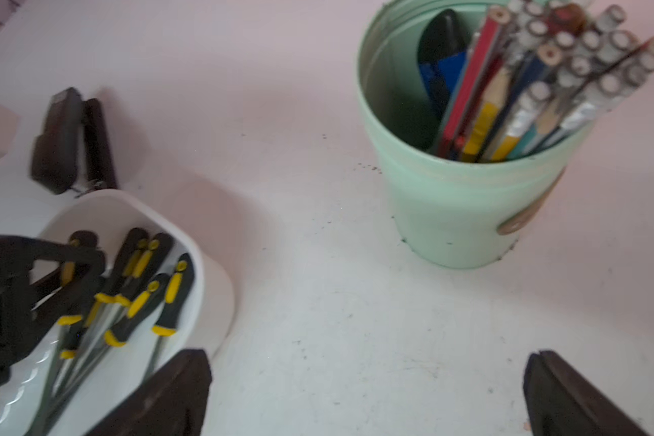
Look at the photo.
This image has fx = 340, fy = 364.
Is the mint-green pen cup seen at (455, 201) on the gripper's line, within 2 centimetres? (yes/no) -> No.
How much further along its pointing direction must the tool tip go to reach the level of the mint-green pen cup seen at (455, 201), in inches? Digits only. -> 2.9
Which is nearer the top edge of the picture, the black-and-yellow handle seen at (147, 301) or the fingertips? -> The black-and-yellow handle seen at (147, 301).
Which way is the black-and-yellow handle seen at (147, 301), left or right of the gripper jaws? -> left
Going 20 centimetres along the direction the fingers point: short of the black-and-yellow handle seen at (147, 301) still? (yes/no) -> No.
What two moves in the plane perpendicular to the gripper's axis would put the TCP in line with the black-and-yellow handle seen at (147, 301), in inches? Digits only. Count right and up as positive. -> -7.6, -5.0
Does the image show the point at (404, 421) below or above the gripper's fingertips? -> Below.
